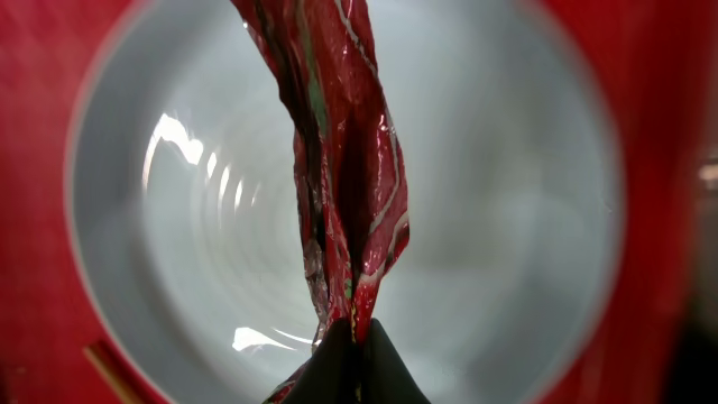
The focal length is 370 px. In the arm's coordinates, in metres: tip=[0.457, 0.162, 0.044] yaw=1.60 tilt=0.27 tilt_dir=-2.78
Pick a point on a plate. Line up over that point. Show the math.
Plate: at (183, 203)
Spot straight below the gripper: (366, 269)
Offset right in the picture ≈ -0.072 m
Offset up in the picture ≈ 0.024 m
Picture right, in the arm's axes = (cos(yaw), sin(yaw)) = (cos(1.60), sin(1.60)) = (-0.029, 1.000)
Picture up, in the arm's axes = (-sin(yaw), cos(yaw)) = (-1.000, -0.029)
Move = offset right × picture right + offset up × picture up = -0.072 × (-0.029, 1.000) + 0.024 × (-1.000, -0.029) = (-0.022, -0.073) m
Goal = tip + move = (0.457, 0.162) + (-0.022, -0.073) = (0.435, 0.089) m
Distance to move = √((-0.022)² + (-0.073)²) = 0.076 m
Already lined up (within 0.02 m)? 0.076 ≥ 0.02, so no
